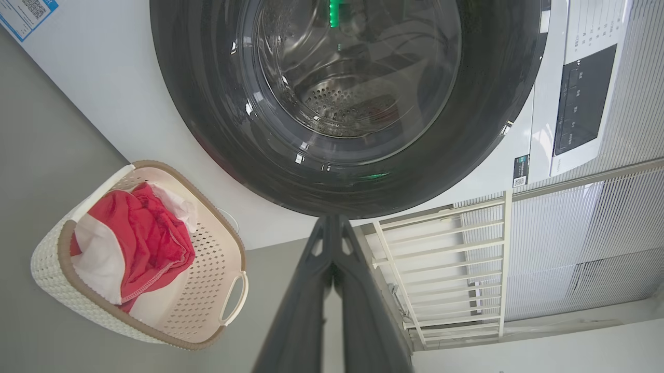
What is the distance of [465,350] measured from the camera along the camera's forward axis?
2283 mm

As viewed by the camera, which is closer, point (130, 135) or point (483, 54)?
point (483, 54)

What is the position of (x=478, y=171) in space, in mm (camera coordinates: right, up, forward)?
(239, 45, 411)

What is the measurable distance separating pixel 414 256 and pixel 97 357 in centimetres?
168.7

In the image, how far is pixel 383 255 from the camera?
1843 mm

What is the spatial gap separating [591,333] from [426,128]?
285.2 cm

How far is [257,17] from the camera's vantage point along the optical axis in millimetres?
339

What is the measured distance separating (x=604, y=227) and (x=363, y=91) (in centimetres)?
205.0

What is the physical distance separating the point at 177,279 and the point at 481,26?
683 millimetres

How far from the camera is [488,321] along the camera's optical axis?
217.3 centimetres

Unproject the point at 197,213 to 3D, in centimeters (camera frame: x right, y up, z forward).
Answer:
(-25.6, -2.8, 47.5)

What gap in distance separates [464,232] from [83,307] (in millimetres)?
1778

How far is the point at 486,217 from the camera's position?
155.3cm

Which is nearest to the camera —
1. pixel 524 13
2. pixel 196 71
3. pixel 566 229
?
pixel 524 13

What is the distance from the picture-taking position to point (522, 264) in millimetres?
1790

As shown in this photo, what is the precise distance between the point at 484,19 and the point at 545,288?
2.386 metres

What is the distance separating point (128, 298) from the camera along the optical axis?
1.065ft

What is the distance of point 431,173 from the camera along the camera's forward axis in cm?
41.3

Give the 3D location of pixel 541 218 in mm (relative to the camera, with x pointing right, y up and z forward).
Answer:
(1297, -122, 1537)

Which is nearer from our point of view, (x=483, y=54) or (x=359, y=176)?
(x=483, y=54)

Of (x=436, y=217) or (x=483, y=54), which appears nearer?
(x=483, y=54)

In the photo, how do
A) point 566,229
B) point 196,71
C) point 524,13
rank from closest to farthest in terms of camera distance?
point 524,13 < point 196,71 < point 566,229

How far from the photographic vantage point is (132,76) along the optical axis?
1.297 ft
